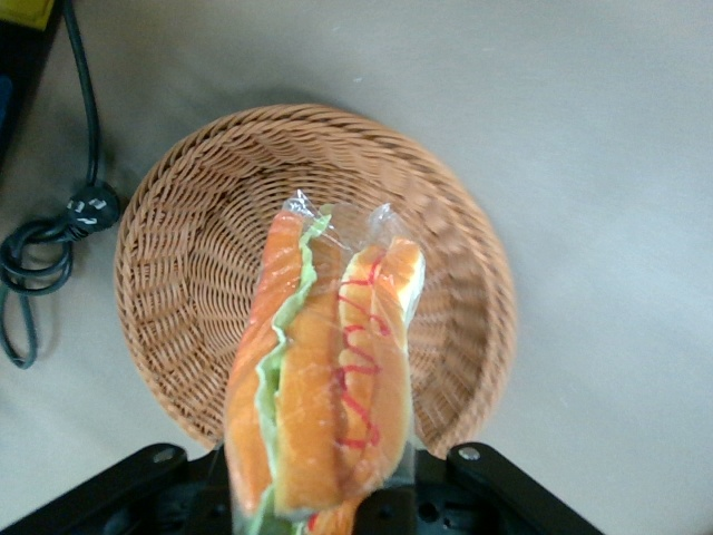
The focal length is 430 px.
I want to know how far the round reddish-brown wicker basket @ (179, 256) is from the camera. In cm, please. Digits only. 34.9
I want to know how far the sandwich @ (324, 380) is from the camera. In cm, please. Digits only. 10.0
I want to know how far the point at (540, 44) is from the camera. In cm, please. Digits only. 27.4
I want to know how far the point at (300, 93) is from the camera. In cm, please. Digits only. 31.0
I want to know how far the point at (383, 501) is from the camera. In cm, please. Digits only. 8.9
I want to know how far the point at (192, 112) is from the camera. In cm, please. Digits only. 33.0
